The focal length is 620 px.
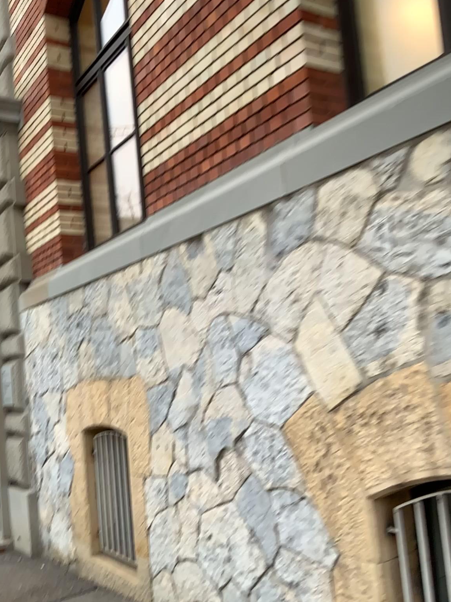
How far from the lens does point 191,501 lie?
3.71 m

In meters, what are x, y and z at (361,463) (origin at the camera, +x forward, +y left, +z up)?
(2.52, -0.55, -0.66)

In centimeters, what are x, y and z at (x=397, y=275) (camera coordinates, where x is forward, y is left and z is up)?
(236, -65, 10)

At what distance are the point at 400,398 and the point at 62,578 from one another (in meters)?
3.67

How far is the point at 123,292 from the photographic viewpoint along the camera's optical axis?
4433mm

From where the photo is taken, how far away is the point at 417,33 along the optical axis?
2.82 metres

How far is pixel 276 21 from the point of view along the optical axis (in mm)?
3099

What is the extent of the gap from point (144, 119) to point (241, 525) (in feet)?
9.10

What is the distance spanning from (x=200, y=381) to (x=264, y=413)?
2.07 ft

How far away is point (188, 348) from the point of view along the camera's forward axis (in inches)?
145

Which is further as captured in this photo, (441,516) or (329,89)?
(329,89)

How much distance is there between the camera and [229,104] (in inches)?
136

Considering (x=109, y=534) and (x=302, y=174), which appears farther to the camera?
(x=109, y=534)

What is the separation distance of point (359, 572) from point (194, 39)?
3.03 meters

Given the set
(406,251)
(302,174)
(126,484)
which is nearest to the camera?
(406,251)

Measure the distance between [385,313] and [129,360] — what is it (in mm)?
2466

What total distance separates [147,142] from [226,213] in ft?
4.36

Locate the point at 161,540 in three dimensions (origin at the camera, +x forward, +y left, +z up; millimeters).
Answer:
(4048, 413, -1552)

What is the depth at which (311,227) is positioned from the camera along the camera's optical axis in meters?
2.75

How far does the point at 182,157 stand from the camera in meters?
3.90

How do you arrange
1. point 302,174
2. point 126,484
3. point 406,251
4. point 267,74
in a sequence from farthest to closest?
point 126,484 → point 267,74 → point 302,174 → point 406,251

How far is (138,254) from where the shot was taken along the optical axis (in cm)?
424

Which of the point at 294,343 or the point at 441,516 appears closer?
the point at 441,516
